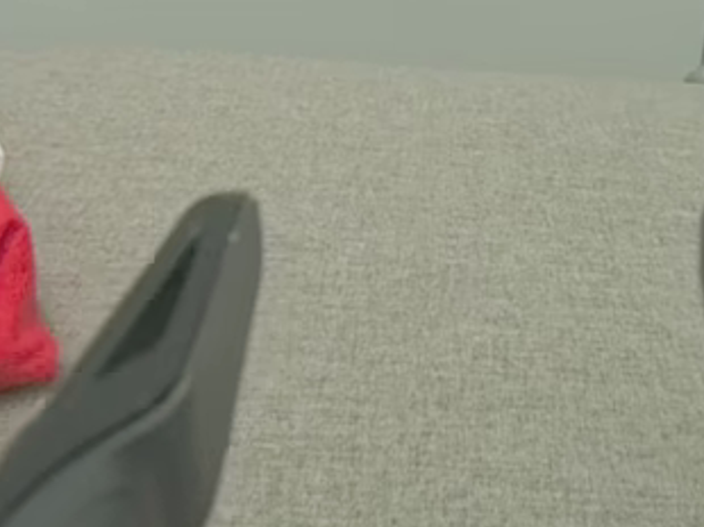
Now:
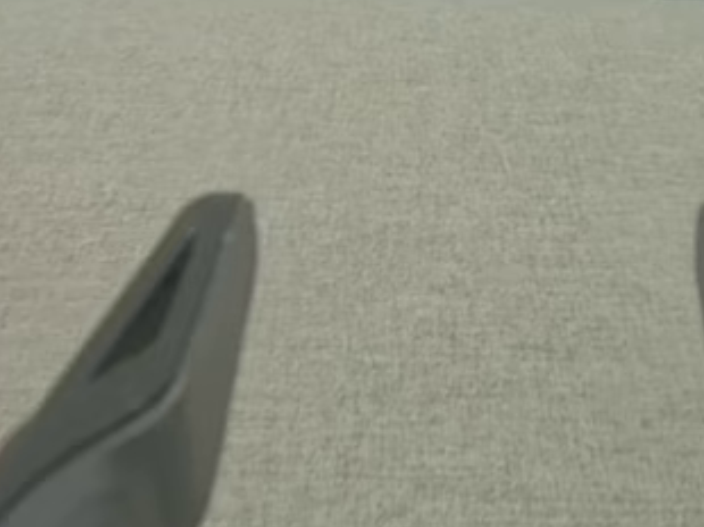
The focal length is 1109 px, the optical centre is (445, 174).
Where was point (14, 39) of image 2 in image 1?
[119, 93]
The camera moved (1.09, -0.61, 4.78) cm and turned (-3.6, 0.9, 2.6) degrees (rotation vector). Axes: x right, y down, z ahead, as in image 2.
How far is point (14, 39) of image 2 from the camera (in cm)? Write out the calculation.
Match in image 1: (119, 93)
Lens distortion: small
Without the rotation = (119, 93) rotated by (3.6, -0.9, -2.6) degrees = (93, 37)
Disparity in x = 93 - 14 = 79 px
Pixels from centre = 93 - 445 = -352 px
Depth = (focal length * move right - pixels from centre * move ahead) / disparity = (1109 * 1.09 - (-352) * 4.78) / 79 = (1208.81 - (-1682.56)) / 79 = 2891.37 / 79 = 36.6 cm
